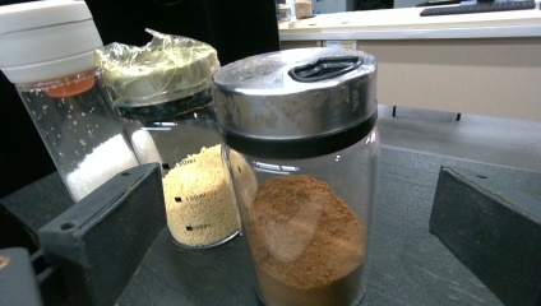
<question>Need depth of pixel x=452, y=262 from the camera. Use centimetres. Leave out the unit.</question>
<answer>13.8</answer>
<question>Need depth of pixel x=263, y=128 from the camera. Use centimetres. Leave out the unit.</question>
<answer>7.6</answer>
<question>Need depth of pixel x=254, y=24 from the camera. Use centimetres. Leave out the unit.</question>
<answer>128.1</answer>
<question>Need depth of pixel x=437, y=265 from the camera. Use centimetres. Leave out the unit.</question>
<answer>13.8</answer>
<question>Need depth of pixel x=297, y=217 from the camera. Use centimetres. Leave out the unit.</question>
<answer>9.2</answer>
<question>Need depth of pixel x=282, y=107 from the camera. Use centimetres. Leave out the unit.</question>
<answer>7.2</answer>
